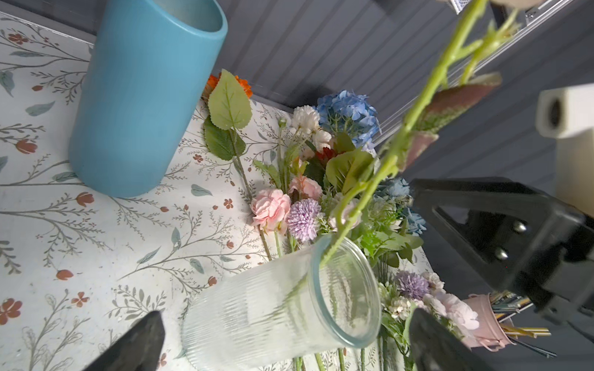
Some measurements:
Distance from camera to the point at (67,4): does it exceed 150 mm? yes
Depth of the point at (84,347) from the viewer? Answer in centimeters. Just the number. 20.9
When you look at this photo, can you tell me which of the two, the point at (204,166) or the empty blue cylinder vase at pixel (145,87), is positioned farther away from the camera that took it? point at (204,166)
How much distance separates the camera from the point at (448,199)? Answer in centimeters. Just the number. 19.3
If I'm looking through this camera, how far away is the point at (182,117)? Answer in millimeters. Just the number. 218
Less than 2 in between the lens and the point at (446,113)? no
